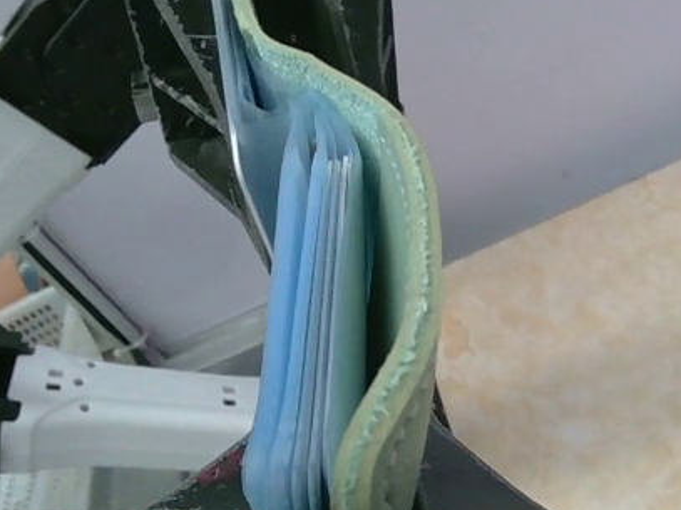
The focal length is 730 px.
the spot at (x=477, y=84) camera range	27 in
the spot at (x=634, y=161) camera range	30 in
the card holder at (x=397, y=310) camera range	3 in
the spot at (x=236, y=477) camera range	3 in
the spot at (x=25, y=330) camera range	33 in
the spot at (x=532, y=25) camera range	26 in
